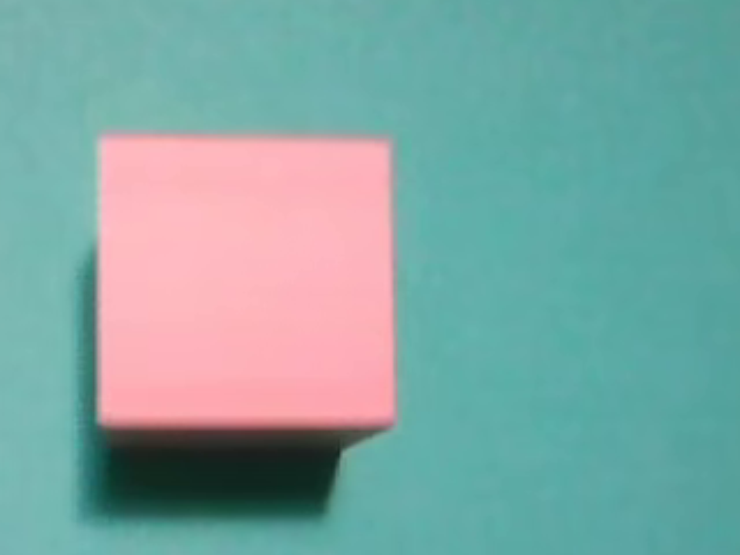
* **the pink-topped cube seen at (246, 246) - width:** 3.0 centimetres
